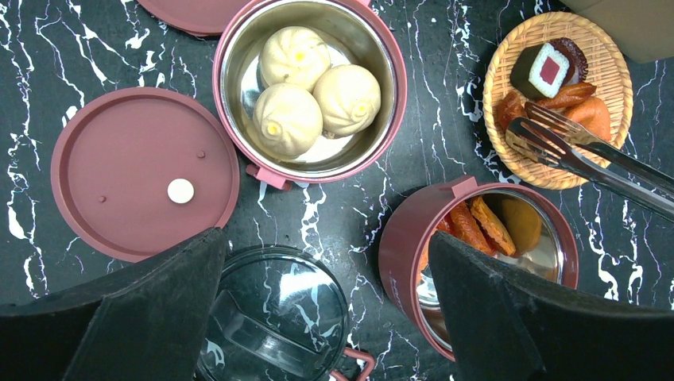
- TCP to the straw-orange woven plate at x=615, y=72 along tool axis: 0.249 m
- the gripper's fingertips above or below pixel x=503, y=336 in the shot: above
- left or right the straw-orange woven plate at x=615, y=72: right
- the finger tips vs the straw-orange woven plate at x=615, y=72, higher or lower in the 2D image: lower
